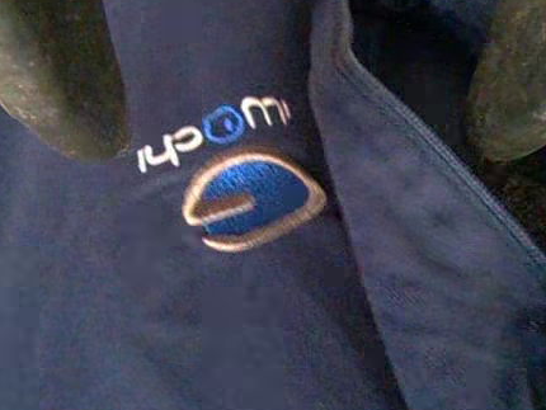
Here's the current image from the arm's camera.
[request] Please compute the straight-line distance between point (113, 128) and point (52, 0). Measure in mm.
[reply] 32
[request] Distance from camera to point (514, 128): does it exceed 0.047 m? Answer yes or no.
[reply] yes
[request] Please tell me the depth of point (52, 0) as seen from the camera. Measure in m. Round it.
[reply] 0.06
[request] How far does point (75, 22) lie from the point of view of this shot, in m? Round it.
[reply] 0.07
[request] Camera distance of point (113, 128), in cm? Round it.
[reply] 9
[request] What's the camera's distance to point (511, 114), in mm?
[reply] 84
